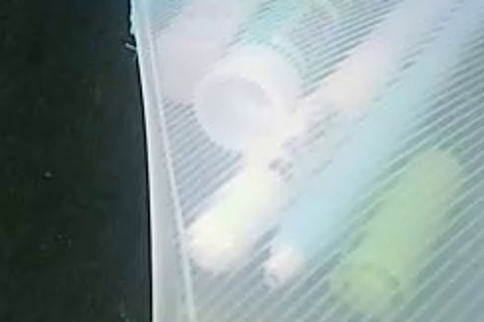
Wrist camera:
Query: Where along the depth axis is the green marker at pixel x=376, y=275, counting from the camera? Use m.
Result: Approximately 0.221 metres
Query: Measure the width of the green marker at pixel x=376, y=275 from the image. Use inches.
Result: Approximately 0.7 inches
